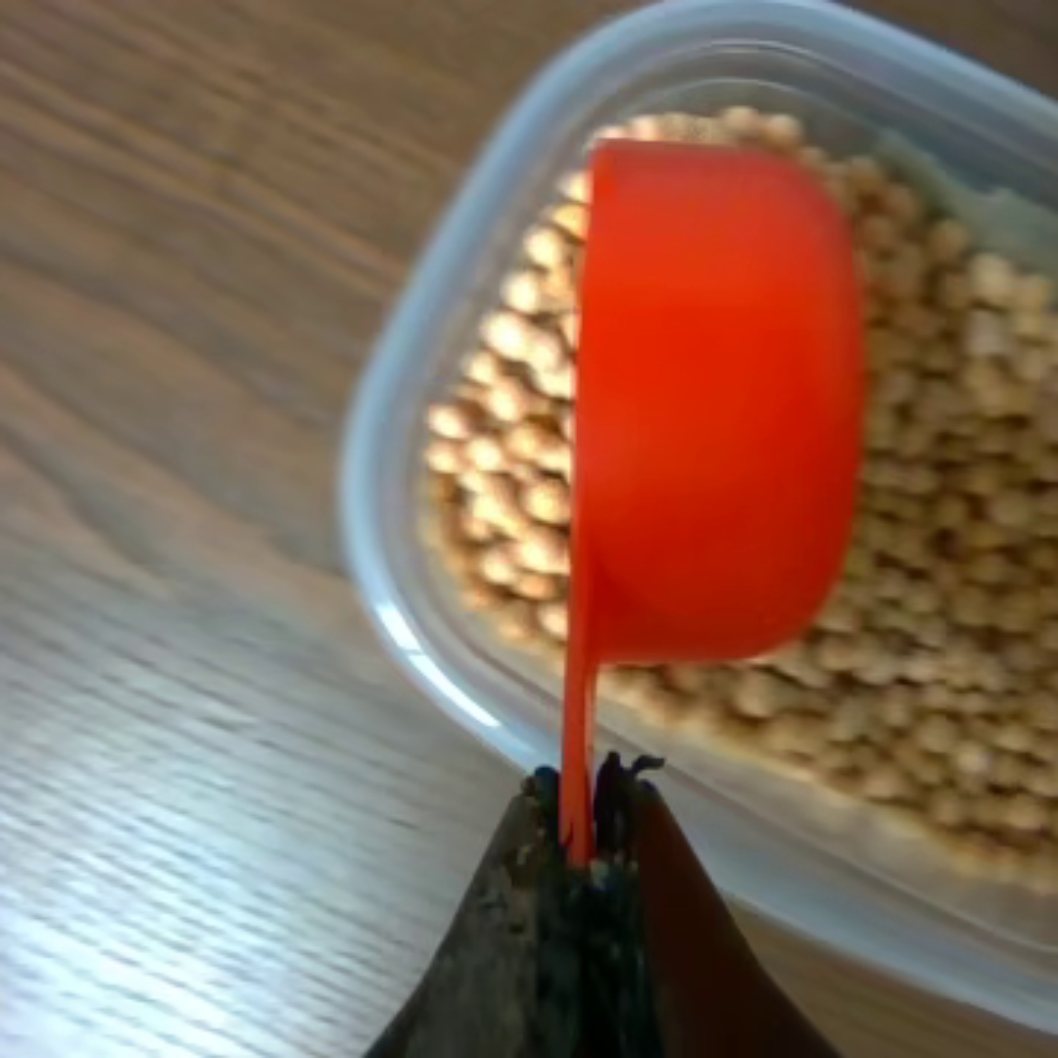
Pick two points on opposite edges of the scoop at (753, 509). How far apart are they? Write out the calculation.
Real size ≈ 3.0 cm
Endpoints: (573, 500), (852, 515)
Size in pixels = √((852 − 573)² + (515 − 500)²) = 279 px
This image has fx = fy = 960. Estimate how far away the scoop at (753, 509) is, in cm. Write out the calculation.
Depth = focal length × real size ÷ size in pixels = 960 × 3.0 ÷ 279 = 10.3 cm
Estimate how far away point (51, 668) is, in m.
0.21
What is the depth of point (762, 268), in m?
0.10
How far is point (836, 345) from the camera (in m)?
0.10
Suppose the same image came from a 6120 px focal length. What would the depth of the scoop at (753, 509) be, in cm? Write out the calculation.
Depth = focal length × real size ÷ size in pixels = 6120 × 3.0 ÷ 279 = 65.8 cm
